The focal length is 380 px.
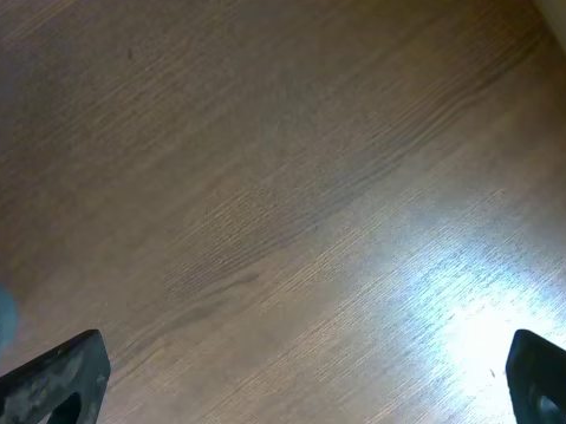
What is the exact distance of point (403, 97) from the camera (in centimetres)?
35.0

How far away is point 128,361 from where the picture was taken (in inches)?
13.71

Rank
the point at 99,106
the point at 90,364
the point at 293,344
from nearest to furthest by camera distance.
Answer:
the point at 90,364
the point at 99,106
the point at 293,344

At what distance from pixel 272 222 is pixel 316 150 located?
3.01 inches

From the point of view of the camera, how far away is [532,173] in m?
0.36

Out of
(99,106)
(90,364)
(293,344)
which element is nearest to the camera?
(90,364)

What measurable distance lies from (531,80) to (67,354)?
43.1 centimetres

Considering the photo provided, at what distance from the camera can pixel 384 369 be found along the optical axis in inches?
14.37

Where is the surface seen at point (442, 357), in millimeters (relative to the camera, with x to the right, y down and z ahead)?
(158, 144, 368)

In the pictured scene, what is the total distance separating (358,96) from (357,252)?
144 mm

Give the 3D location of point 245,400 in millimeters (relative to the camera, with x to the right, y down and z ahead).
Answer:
(-34, 175, 358)

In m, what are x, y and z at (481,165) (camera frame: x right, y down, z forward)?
(0.194, -0.045, 0.359)

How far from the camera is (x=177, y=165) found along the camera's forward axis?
0.34m

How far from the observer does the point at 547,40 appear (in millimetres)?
357

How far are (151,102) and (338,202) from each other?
0.607 feet

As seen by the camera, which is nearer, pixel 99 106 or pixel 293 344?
pixel 99 106

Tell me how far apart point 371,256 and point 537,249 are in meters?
0.17

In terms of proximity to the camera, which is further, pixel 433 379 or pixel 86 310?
pixel 433 379

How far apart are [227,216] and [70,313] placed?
0.516ft

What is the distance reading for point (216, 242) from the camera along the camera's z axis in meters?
0.35

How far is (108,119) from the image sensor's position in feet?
1.10

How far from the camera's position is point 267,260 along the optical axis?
0.35m
